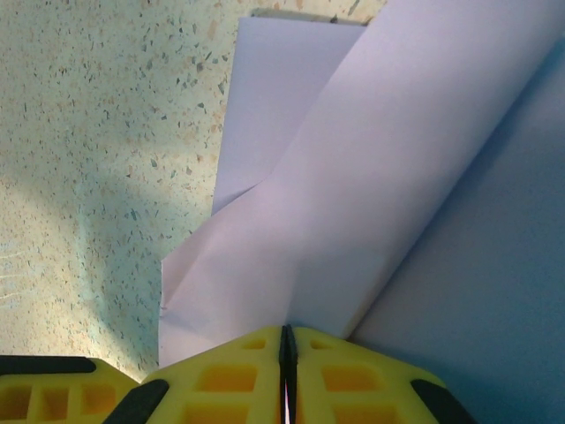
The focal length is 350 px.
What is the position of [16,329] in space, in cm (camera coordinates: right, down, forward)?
(-21.9, 9.3, 28.1)

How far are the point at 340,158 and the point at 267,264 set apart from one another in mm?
36

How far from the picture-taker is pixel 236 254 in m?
0.10

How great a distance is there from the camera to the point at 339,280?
83 millimetres

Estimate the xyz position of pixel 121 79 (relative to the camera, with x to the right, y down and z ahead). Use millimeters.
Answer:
(-65, -54, 137)

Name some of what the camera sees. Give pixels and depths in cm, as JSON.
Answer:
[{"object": "paper", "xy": [353, 204], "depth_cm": 7.7}]

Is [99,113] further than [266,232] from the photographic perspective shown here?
Yes

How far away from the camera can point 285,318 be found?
0.310 feet

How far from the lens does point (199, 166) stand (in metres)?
0.11

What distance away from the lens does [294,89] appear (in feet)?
0.28

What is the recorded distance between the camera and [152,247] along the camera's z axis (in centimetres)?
13.5

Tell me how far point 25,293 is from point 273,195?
0.26 m

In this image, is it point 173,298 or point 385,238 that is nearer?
point 385,238

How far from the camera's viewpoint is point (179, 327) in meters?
0.13

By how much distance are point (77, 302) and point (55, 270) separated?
0.03 meters

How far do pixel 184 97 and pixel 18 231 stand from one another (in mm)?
216

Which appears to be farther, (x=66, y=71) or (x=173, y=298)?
(x=66, y=71)

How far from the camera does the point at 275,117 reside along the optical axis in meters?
0.09
